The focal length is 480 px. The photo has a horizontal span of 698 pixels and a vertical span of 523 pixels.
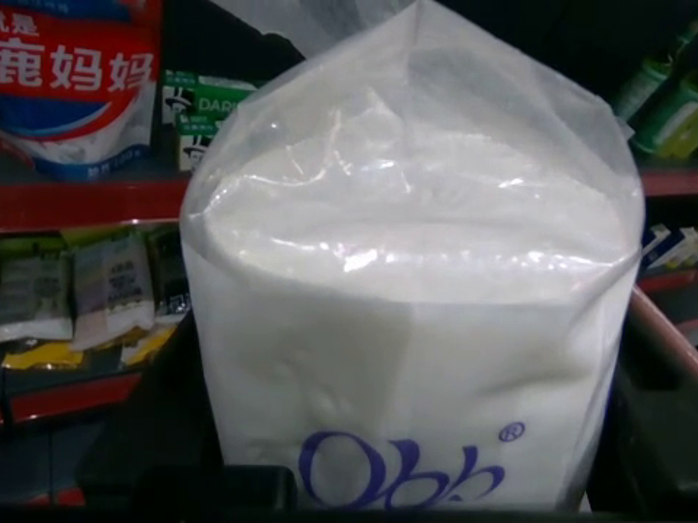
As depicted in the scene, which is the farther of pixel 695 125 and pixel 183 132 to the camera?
pixel 695 125

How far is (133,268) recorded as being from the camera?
0.715 m

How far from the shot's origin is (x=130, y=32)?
1.061ft

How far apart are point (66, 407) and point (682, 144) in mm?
1001

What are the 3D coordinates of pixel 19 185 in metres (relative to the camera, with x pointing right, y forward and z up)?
(-0.253, 0.372, 0.058)

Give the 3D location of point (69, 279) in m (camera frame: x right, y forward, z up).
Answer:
(-0.417, 0.719, -0.028)

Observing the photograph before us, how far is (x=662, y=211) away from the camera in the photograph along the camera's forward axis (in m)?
1.087

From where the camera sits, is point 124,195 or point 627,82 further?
point 627,82

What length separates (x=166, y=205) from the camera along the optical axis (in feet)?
1.370

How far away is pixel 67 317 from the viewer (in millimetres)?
683

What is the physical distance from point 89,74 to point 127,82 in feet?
0.079

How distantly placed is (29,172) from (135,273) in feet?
1.135

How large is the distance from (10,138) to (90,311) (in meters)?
0.378

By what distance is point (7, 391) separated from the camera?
25.41 inches

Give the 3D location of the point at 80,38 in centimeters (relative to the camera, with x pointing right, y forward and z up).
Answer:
(-17.7, 31.8, 14.7)

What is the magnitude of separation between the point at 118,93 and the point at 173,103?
67 mm

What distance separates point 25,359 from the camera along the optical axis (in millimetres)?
663

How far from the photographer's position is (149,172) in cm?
40.9

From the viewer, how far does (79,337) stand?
673 mm

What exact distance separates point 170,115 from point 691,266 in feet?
4.331

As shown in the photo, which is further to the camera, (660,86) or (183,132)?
(660,86)
